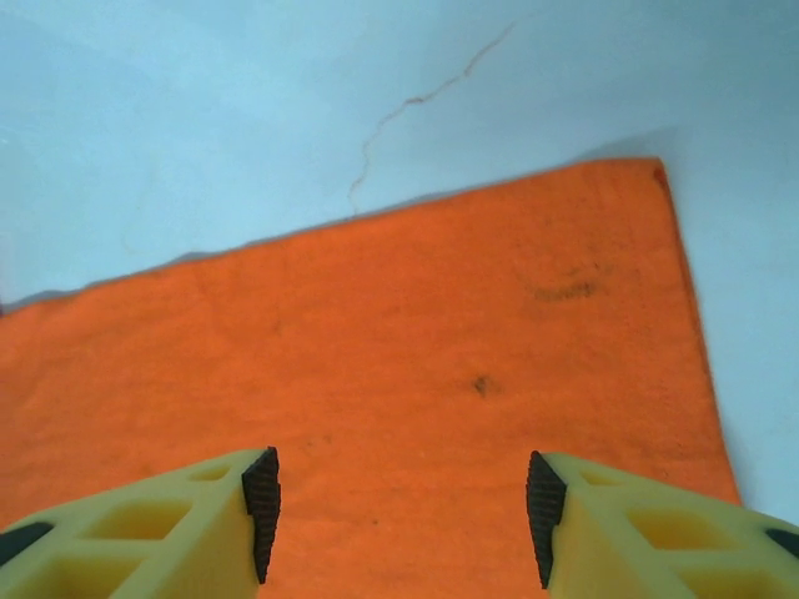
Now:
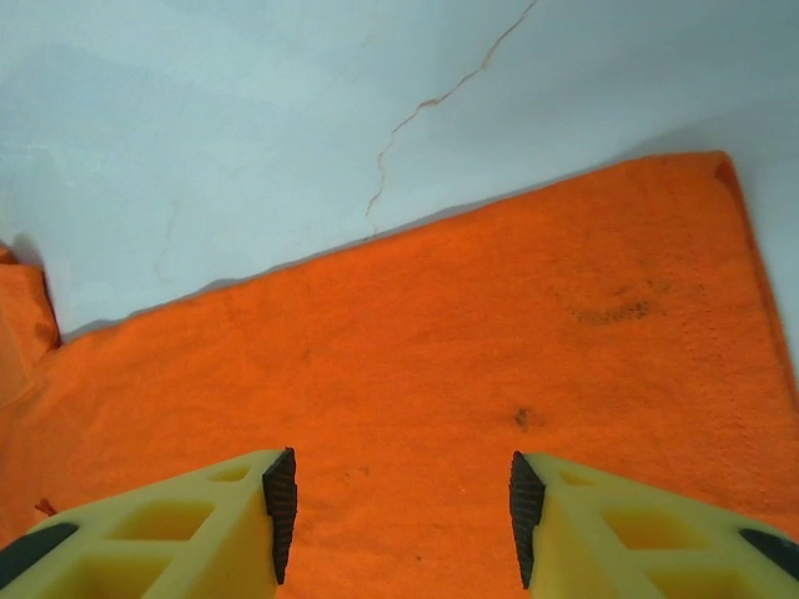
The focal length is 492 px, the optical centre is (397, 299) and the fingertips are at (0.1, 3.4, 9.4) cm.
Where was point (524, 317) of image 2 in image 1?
[488, 294]
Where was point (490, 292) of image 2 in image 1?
[459, 271]
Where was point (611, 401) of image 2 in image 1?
[559, 369]
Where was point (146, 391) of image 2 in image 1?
[97, 364]
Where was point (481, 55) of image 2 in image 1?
[464, 63]
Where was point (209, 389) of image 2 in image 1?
[169, 362]
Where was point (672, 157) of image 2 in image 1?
[619, 161]
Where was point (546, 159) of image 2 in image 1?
[515, 156]
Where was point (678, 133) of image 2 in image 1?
[625, 141]
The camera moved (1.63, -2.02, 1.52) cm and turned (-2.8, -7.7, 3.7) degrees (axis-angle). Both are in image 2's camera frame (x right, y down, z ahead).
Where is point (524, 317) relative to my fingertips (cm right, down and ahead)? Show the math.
Same point in image 1: (488, 294)
Lens distortion: small
Without the rotation = (488, 294) rotated by (2.8, 7.7, -3.7) degrees = (557, 261)
Parallax in y = 261 − 317 = -56 px
Pixels from centre = 261 − 299 = -38 px
Depth = (focal length × move down − pixels from centre × move ahead) / parallax = (492 × (-2.02) − (-38) × 1.52) / (-56) = (-993.84 − (-57.76)) / (-56) = -936.08 / (-56) = 16.7 cm
Right of the camera = (x − centre x) × depth / focal length = (524 − 397) × 16.7 / 492 = 4.3 cm
Down from the camera = (y − centre y) × depth / focal length = (317 − 299) × 16.7 / 492 = 0.6 cm
Offset = (right, down, depth) − fingertips = (4.3, 0.6, 16.7) − (0.1, 3.4, 9.4) = (4.2, -2.8, 7.3) cm
Between the fingers? no
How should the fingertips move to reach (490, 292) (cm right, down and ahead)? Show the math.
Same point in image 1: (459, 271)
Lens distortion: small
Without the rotation = (459, 271) rotated by (2.8, 7.7, -3.7) degrees = (525, 239)
Parallax in y = 239 − 292 = -53 px
Pixels from centre = 239 − 299 = -60 px
Depth = (focal length × move down − pixels from centre × move ahead) / parallax = (492 × (-2.02) − (-60) × 1.52) / (-53) = (-993.84 − (-91.2)) / (-53) = -902.64 / (-53) = 17.0 cm
Right of the camera = (x − centre x) × depth / focal length = (490 − 397) × 17.0 / 492 = 3.2 cm
Down from the camera = (y − centre y) × depth / focal length = (292 − 299) × 17.0 / 492 = -0.2 cm
Offset = (right, down, depth) − fingertips = (3.2, -0.2, 17.0) − (0.1, 3.4, 9.4) = (3.1, -3.6, 7.6) cm
Between the fingers? no
